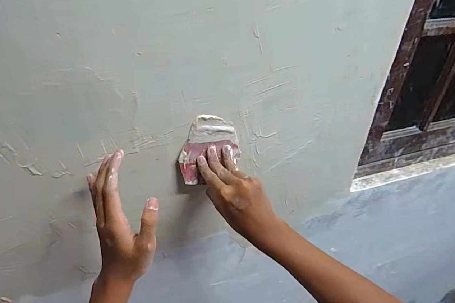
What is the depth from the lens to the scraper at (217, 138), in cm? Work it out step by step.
Edges: (199, 115), (199, 183)
Real span across the line of sight ~ 10.6 cm
Apparent span = 183 - 115 = 68 px
Focal length ~ 280 px
Distance = focal length * real span / apparent span = 280 * 10.6 / 68 = 43.6 cm
